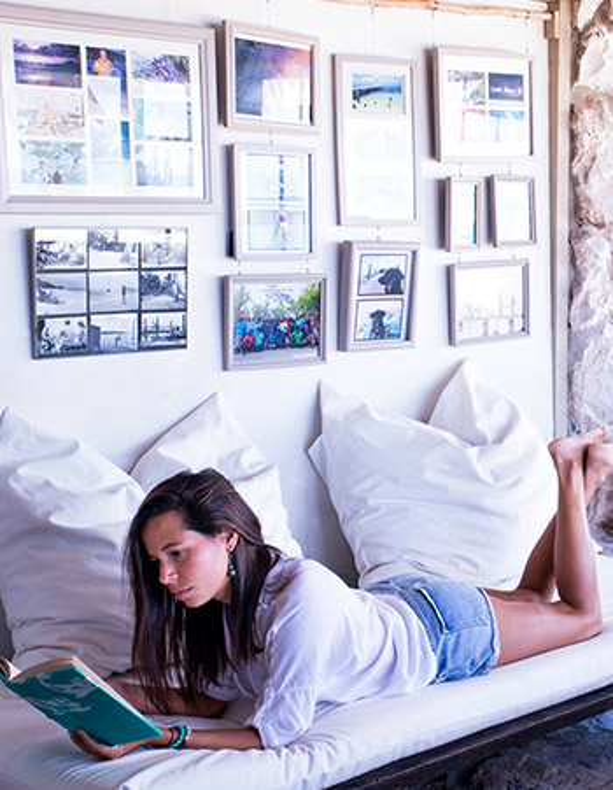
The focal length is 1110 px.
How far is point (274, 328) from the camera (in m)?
3.332
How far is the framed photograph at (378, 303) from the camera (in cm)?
354.1
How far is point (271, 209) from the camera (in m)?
3.289
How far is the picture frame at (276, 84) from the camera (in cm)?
324.2
